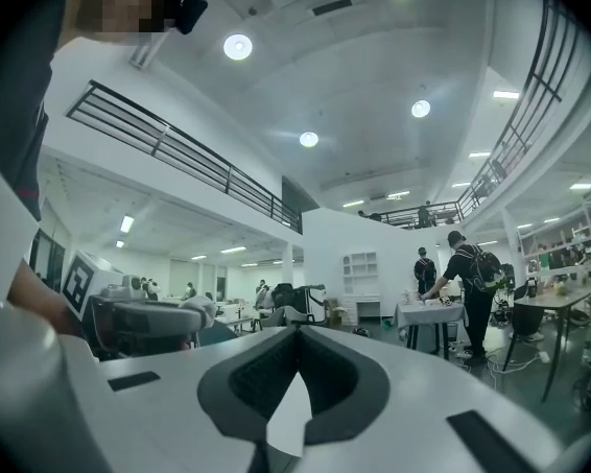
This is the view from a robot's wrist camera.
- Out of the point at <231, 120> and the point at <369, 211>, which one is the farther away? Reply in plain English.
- I think the point at <369, 211>.
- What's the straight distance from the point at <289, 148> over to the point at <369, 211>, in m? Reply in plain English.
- Best guess: 6.68 meters.
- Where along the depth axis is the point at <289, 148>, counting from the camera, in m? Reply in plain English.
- The camera is 5.86 meters from the point at <289, 148>.
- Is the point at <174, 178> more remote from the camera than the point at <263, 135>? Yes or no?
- No.
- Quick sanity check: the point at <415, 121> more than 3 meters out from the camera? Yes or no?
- Yes.
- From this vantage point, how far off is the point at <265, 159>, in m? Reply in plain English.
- It's roughly 5.64 meters from the lens.
